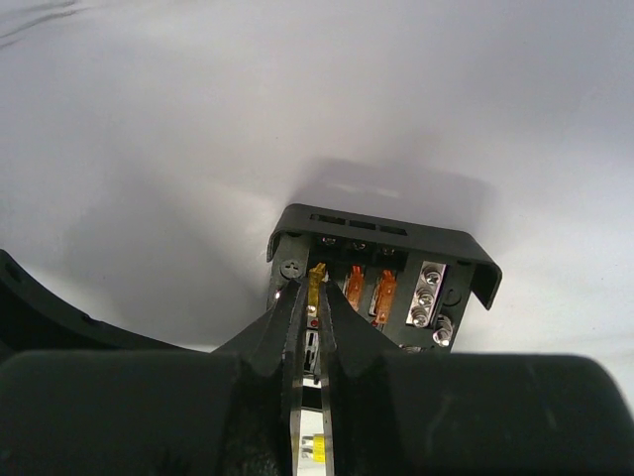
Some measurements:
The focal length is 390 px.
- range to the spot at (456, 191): 16.8 cm.
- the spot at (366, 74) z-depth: 15.3 cm.
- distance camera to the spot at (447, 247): 15.5 cm.
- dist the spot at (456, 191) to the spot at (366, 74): 6.2 cm.
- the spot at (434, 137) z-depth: 16.0 cm.
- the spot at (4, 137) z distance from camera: 17.2 cm.
